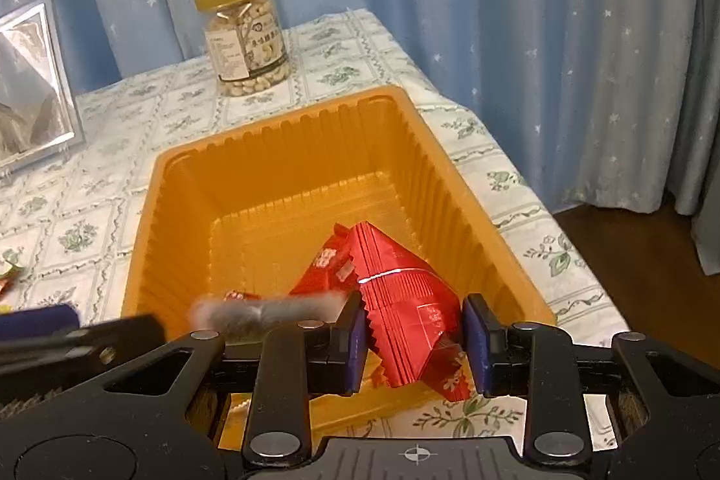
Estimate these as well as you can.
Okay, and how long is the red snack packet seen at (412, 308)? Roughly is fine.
About 45 millimeters.
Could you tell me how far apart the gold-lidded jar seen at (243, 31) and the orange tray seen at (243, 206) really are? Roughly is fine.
254 millimeters
